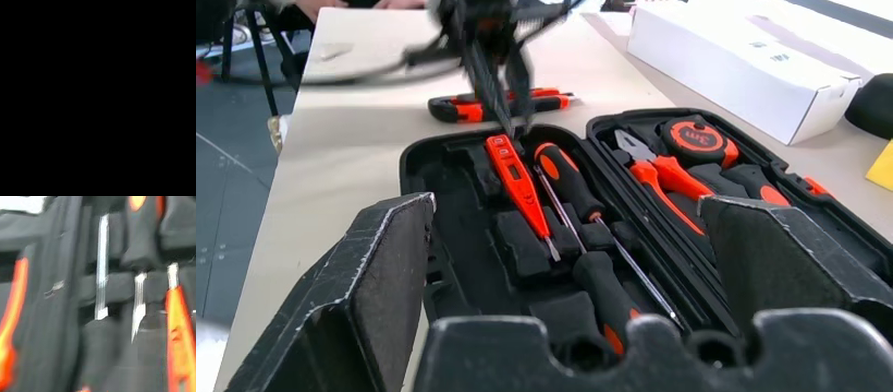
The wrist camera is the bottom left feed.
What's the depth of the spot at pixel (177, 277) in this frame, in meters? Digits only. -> 0.155
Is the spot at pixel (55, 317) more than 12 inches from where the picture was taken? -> No.
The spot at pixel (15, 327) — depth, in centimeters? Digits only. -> 17.0
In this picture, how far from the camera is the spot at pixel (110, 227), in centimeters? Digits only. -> 20.5
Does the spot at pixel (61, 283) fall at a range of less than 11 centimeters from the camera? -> No.
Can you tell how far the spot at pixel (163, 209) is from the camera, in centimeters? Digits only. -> 20.4
